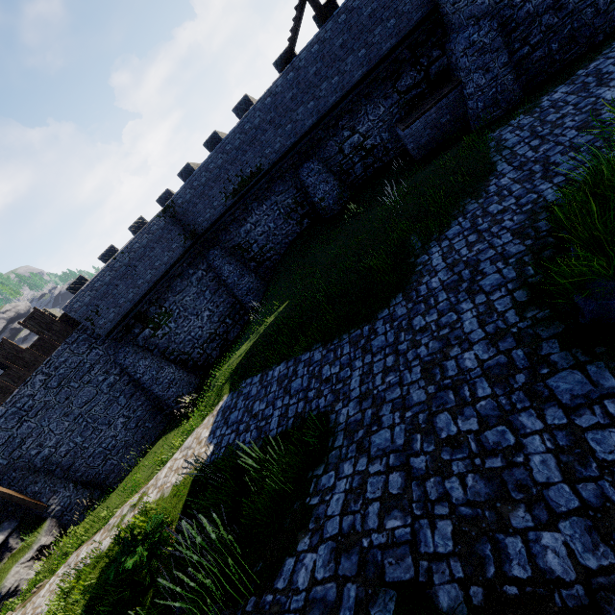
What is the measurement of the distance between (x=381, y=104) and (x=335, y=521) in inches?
689

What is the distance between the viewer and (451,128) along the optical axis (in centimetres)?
1374

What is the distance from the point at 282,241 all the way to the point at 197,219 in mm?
5493

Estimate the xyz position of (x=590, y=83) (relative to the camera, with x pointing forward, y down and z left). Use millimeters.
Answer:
(8961, -6539, -8247)

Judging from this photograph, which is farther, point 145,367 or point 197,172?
point 145,367

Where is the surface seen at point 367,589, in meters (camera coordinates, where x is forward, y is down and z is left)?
(3.46, 3.17, -0.68)

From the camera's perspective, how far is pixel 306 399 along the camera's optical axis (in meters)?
8.13

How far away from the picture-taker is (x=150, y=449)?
1861cm

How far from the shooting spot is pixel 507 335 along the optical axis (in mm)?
5168

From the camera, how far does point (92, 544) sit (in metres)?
10.0

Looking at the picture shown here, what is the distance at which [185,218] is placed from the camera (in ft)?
63.2

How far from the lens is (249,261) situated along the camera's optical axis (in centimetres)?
2139

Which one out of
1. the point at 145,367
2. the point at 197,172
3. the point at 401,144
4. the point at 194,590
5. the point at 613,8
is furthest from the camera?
the point at 145,367

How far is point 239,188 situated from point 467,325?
1564 centimetres

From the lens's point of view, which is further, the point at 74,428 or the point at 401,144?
the point at 74,428

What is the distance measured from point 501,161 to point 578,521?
957 centimetres

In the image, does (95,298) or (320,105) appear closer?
(320,105)

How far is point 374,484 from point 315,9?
18510 millimetres

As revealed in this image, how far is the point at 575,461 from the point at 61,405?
2268 centimetres

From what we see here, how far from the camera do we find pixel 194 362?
21.1m

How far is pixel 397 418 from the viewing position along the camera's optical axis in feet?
17.6

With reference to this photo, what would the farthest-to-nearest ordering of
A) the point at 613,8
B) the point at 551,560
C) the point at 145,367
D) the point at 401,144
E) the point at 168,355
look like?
the point at 168,355
the point at 145,367
the point at 401,144
the point at 613,8
the point at 551,560

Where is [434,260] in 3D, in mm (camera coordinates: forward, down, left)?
(8242, -1249, -3413)
